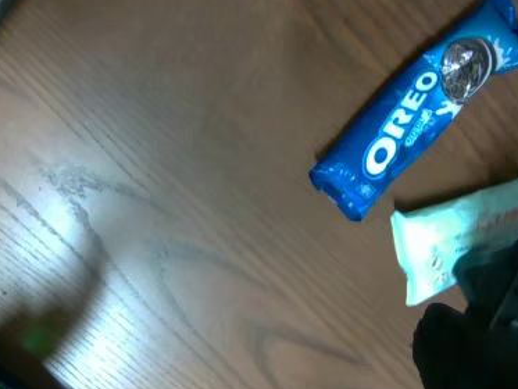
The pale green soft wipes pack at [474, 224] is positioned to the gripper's right.
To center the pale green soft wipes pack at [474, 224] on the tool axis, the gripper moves 9in right and 5in down.
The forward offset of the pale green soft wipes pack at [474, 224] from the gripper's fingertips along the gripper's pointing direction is 9in.
